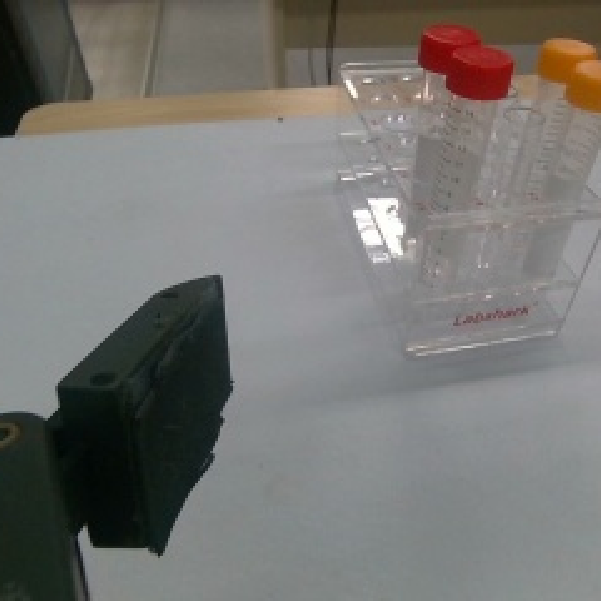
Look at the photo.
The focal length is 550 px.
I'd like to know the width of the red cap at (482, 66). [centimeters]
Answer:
2 centimeters
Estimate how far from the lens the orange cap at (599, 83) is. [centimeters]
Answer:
18 centimeters
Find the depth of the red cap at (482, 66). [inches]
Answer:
7 inches
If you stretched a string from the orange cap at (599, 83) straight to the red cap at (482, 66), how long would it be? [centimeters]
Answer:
4 centimeters
